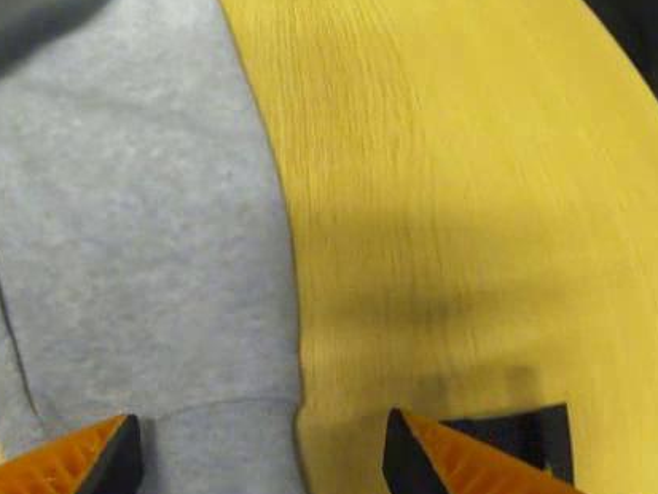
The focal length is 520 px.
Question: Which of the yellow wooden table located at (499, 152) or the point at (462, 51) is the shorter distance from the camera?
Answer: yellow wooden table located at (499, 152)

Question: If I'm looking through this camera, how far away is the point at (195, 125) in m? Leave out the unit.
Answer: 0.213

Question: Please determine whether the point at (418, 345) is closer to the camera than the point at (74, 384).
Answer: no

Question: I'm trying to figure out if the point at (348, 219) or the point at (32, 486) is closer to the camera. Which?
Answer: point at (32, 486)

Question: Compute the depth of the point at (552, 214) in camera coordinates. [m] Leave out the unit.
Answer: 0.228

Question: What's the spatial distance between the yellow wooden table located at (499, 152) and the point at (462, 51) in m? Leave out the unit.
Answer: 0.089

